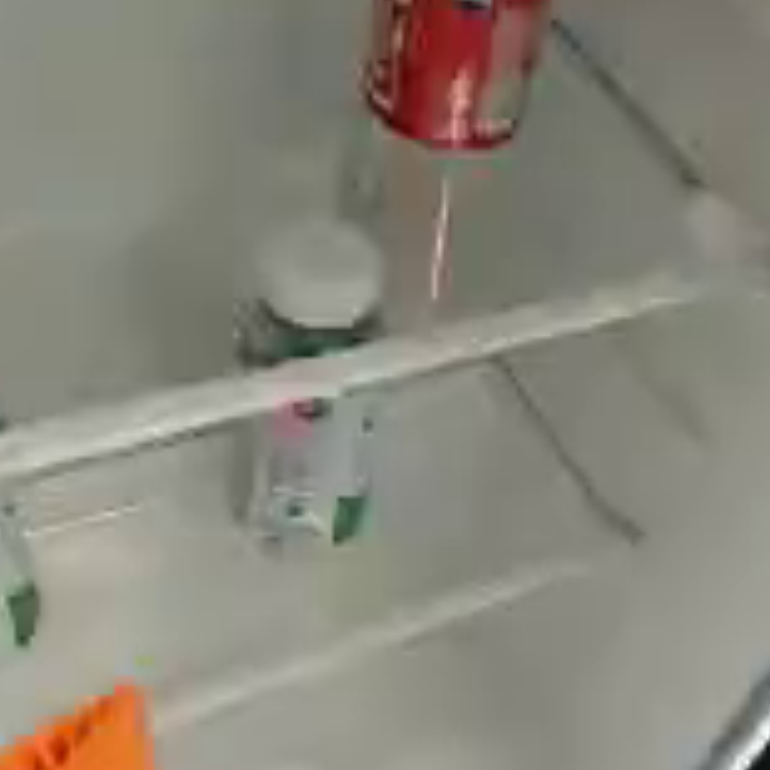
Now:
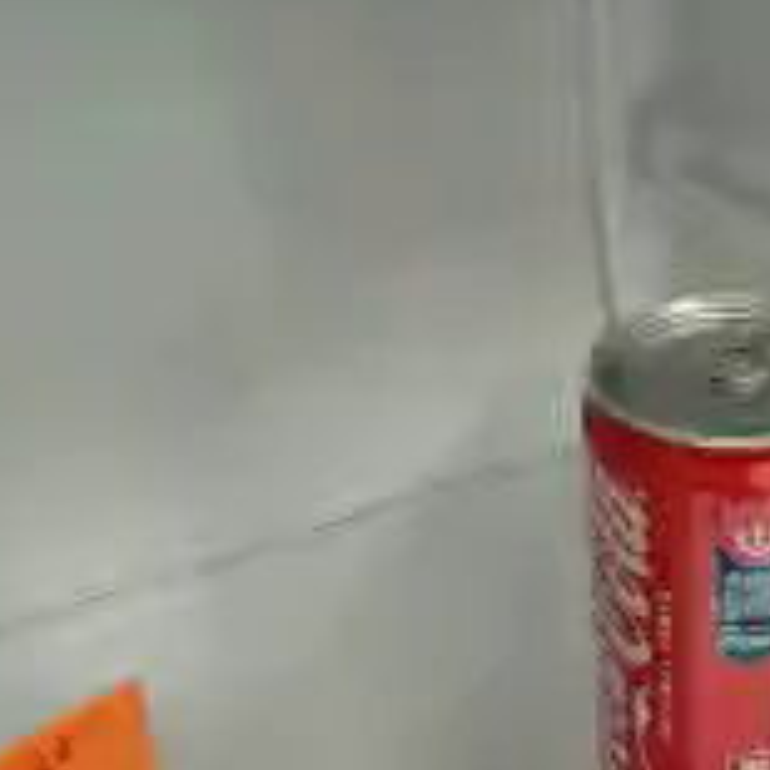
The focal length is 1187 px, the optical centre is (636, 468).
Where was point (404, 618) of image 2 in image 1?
[203, 16]
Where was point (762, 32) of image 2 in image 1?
out of view
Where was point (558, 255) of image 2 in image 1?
out of view
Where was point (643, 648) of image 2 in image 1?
out of view
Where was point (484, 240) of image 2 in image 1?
out of view
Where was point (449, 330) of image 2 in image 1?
out of view
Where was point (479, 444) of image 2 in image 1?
out of view
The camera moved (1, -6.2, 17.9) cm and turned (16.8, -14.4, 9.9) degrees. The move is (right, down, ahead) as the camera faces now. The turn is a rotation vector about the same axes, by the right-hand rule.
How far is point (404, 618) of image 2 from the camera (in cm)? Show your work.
Match in image 1: (203, 16)
Lens distortion: small
Without the rotation = (203, 16) rotated by (-16.8, 14.4, -9.9) degrees = (499, 445)
Shift in y = 445 - 618 = -173 px
Pixels from centre = 445 - 468 = -23 px
Depth = (focal length × move down - pixels from centre × move ahead) / shift = (1187 × (-6.2) - (-23) × 17.9) / (-173) = (-7359.4 - (-411.7)) / (-173) = -6947.7 / (-173) = 40.2 cm
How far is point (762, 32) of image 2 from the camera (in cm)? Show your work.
Match in image 1: out of view, so can't triangulate
Estimated depth ≈ 29.9 cm
